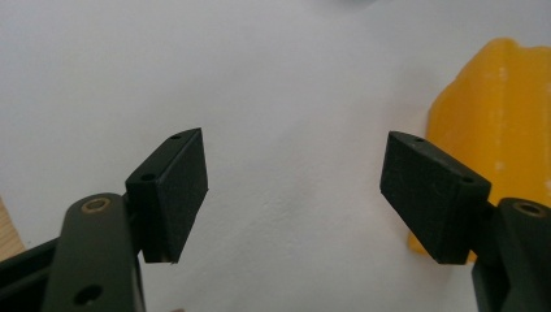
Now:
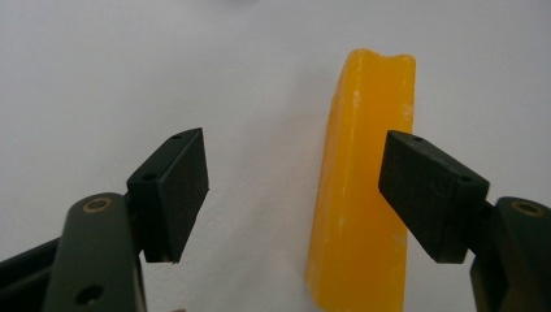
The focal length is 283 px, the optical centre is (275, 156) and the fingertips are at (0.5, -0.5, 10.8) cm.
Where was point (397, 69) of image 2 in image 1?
[536, 58]
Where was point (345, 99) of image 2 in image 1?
[482, 81]
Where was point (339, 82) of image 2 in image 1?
[468, 67]
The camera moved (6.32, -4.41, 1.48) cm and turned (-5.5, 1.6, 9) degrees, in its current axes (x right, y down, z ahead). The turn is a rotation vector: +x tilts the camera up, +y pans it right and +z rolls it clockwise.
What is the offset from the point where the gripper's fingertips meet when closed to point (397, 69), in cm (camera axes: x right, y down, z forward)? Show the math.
Match in image 1: (536, 58)
Lens distortion: small
Without the rotation = (536, 58) rotated by (5.5, -1.6, -9) degrees = (512, -11)
Disparity in x = 512 - 397 = 115 px
Pixels from centre = 512 - 275 = 237 px
Depth = (focal length · move right - pixels from centre · move ahead) / disparity = (283 · 6.32 - 237 · 1.48) / 115 = (1788.56 - 350.76) / 115 = 1437.8 / 115 = 12.5 cm
Right of the camera = (x - centre x) · depth / focal length = (397 - 275) · 12.5 / 283 = 5.4 cm
Down from the camera = (y - centre y) · depth / focal length = (69 - 156) · 12.5 / 283 = -3.8 cm
From the fingertips = (right, down, depth) - fingertips = (5.4, -3.8, 12.5) - (0.5, -0.5, 10.8) = (4.9, -3.3, 1.7) cm
Between the fingers? no
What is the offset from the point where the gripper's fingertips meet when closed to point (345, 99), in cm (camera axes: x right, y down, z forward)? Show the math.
Match in image 1: (482, 81)
Lens distortion: small
Without the rotation = (482, 81) rotated by (5.5, -1.6, -9) degrees = (461, 21)
Disparity in x = 461 - 345 = 116 px
Pixels from centre = 461 - 275 = 186 px
Depth = (focal length · move right - pixels from centre · move ahead) / disparity = (283 · 6.32 - 186 · 1.48) / 116 = (1788.56 - 275.28) / 116 = 1513.28 / 116 = 13.0 cm
Right of the camera = (x - centre x) · depth / focal length = (345 - 275) · 13.0 / 283 = 3.2 cm
Down from the camera = (y - centre y) · depth / focal length = (99 - 156) · 13.0 / 283 = -2.6 cm
From the fingertips = (right, down, depth) - fingertips = (3.2, -2.6, 13.0) - (0.5, -0.5, 10.8) = (2.7, -2.1, 2.2) cm
Between the fingers? no
